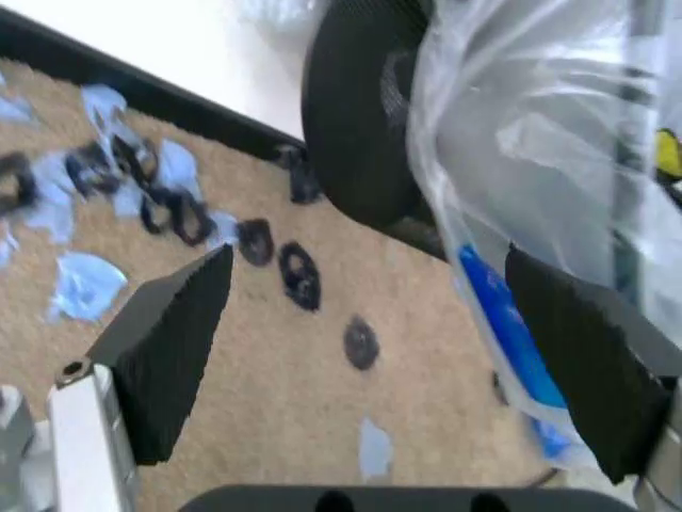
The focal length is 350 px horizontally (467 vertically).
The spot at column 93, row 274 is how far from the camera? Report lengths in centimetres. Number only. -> 36.2
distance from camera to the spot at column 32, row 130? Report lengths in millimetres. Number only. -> 376
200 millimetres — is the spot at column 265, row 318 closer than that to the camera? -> No
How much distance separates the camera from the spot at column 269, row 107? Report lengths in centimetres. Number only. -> 48.2
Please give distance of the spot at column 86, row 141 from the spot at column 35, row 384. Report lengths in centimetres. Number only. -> 21.1
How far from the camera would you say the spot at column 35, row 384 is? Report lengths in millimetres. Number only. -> 309
